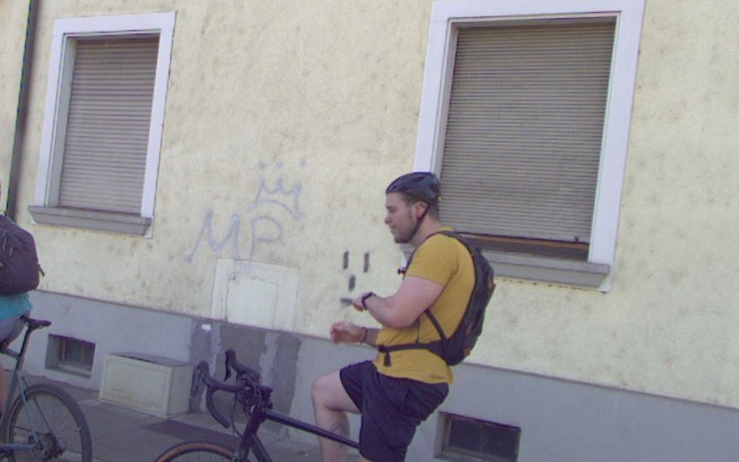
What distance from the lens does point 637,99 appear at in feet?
21.5

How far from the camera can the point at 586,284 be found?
650 cm

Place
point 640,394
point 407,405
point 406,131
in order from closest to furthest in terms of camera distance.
1. point 407,405
2. point 640,394
3. point 406,131

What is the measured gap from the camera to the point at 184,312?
7.72 m

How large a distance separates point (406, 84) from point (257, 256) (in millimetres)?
1888

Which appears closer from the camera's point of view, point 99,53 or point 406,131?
point 406,131

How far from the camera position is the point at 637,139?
655 cm

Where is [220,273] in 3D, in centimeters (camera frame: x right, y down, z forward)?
(-136, 37, 762)

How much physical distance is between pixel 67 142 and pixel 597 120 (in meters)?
5.07

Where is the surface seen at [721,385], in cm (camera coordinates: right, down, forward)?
(229, 100, 623)

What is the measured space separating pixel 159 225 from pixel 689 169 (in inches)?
173

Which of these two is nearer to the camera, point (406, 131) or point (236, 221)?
point (406, 131)

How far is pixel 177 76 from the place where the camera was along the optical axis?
7876 mm

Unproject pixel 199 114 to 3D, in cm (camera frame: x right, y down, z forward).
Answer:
(-159, -105, 781)

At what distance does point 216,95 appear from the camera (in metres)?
7.75

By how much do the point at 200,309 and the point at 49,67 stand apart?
306 cm

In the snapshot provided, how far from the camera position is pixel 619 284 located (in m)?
6.50

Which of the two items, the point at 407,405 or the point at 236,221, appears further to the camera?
the point at 236,221

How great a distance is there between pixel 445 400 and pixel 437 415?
80 mm

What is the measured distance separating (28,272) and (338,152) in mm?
3228

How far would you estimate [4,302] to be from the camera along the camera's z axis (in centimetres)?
471

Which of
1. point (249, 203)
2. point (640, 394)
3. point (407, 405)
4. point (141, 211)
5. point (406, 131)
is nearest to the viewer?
point (407, 405)

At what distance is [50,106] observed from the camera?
841cm
